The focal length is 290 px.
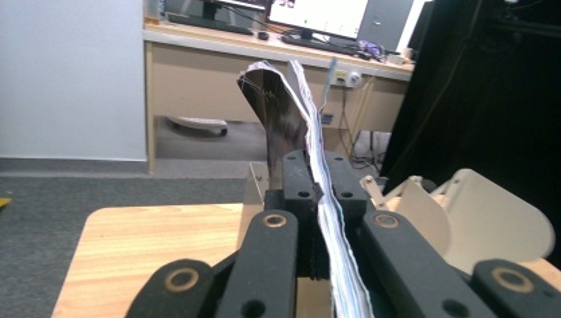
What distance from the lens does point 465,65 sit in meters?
1.47

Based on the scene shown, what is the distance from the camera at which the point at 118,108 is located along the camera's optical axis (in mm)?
1372

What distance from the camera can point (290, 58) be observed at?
1.49m

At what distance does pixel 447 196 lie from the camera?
462 millimetres

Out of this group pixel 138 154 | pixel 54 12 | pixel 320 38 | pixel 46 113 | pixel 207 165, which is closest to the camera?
pixel 54 12

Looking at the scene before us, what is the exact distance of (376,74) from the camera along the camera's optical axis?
1702 mm

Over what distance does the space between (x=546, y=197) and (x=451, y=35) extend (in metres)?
0.88

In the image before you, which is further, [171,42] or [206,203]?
[206,203]

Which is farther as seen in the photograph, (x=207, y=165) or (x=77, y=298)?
(x=207, y=165)

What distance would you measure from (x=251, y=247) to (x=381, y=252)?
1.10 inches

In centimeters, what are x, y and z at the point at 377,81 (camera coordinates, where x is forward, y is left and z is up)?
(173.6, -58.4, 46.7)

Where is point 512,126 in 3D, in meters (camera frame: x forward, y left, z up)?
(1.432, -1.154, 0.161)

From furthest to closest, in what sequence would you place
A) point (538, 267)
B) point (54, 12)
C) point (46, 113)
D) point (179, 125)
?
1. point (179, 125)
2. point (46, 113)
3. point (54, 12)
4. point (538, 267)

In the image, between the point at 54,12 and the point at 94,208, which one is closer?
the point at 54,12

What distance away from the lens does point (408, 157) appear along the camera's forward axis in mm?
1694

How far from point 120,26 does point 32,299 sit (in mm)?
1049

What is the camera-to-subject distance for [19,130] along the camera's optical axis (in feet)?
4.27

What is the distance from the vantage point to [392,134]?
1.75m

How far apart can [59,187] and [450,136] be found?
2.07m

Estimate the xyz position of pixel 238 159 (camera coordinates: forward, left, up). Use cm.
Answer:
(191.2, 27.7, 0.0)

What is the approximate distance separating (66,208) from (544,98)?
218.7 centimetres

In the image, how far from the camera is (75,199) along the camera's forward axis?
132.6 centimetres

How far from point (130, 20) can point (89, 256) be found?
3.807ft
